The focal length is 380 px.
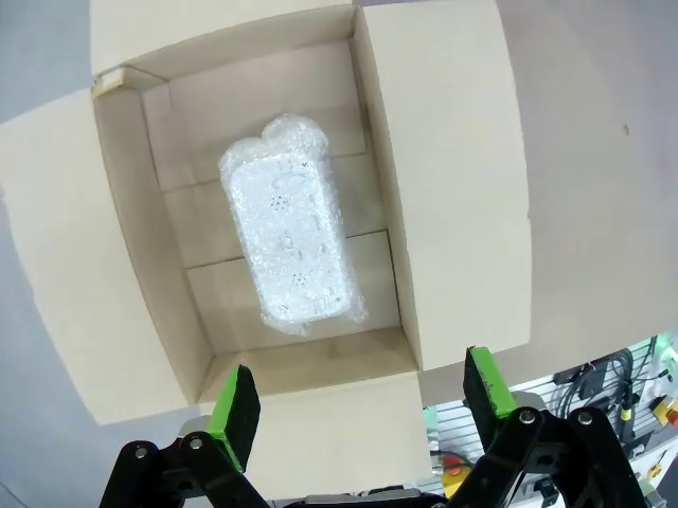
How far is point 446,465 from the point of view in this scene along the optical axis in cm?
71.0

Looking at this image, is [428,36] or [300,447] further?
[300,447]

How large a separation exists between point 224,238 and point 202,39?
0.22 meters

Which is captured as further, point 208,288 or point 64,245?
point 208,288

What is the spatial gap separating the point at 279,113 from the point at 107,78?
0.18 m

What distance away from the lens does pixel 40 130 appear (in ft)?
0.86

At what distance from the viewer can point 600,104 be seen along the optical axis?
0.39m

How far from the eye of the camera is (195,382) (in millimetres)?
404

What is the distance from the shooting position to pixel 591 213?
0.43 metres

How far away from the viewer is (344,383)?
15.18 inches

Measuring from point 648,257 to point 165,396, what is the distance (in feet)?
2.27

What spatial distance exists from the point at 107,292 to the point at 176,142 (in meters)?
0.18

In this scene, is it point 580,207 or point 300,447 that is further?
point 580,207

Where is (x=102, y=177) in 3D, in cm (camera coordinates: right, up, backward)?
(-21.5, 7.3, -29.6)

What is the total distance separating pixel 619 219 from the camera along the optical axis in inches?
17.17

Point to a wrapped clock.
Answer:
(289,235)

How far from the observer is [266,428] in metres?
0.39

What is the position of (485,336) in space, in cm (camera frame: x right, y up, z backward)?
(14.9, -7.9, -36.2)
